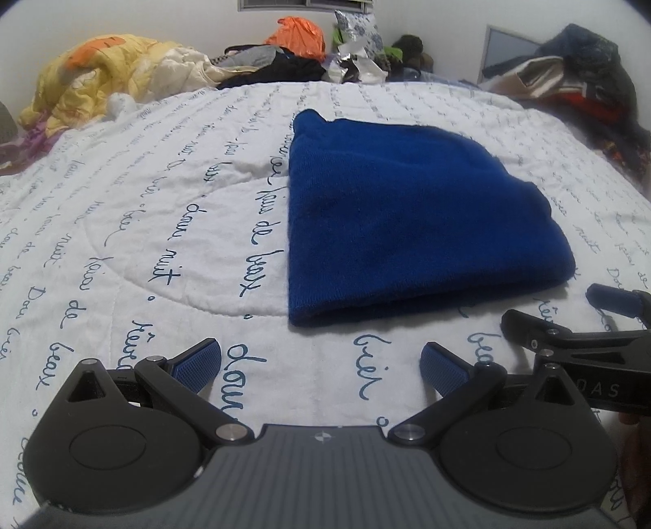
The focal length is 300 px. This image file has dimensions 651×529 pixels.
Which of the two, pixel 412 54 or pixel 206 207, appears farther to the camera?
pixel 412 54

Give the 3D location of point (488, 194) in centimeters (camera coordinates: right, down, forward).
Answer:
(12.7, -5.9, 19.8)

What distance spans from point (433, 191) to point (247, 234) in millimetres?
140

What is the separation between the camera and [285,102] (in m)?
0.502

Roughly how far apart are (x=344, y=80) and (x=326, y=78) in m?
0.056

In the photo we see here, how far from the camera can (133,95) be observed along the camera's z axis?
1.968 feet

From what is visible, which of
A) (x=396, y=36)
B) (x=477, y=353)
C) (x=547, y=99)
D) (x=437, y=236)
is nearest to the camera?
(x=477, y=353)

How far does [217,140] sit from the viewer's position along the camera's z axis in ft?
1.187

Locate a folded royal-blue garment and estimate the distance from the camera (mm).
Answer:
(391, 216), 188 mm

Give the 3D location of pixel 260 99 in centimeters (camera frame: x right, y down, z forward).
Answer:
(-12.2, -35.0, 53.1)

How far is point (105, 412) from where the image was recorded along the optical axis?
0.182ft

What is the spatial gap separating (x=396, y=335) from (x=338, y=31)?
8.847 ft

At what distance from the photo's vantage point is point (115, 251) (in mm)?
203

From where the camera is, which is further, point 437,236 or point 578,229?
point 578,229

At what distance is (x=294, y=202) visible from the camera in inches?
8.18

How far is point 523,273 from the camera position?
165mm

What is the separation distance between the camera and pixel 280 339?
157mm
